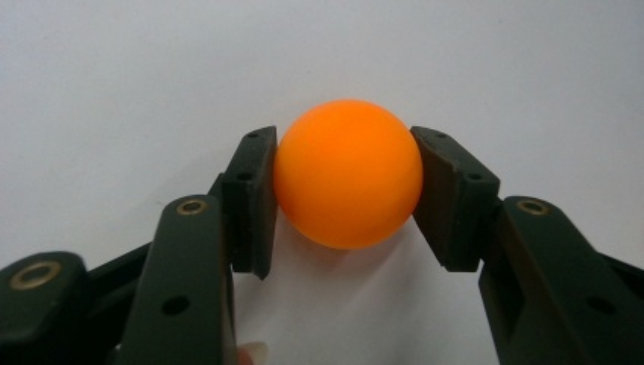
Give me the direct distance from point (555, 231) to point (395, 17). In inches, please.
My estimate is 4.8 in.

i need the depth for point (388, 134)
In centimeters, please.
That's 8.6 cm.

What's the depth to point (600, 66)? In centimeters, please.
About 15.7 cm.

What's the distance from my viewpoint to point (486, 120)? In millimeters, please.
135 mm from the camera.

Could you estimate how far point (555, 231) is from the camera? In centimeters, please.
That's 6.9 cm.

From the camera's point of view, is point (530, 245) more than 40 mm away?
yes

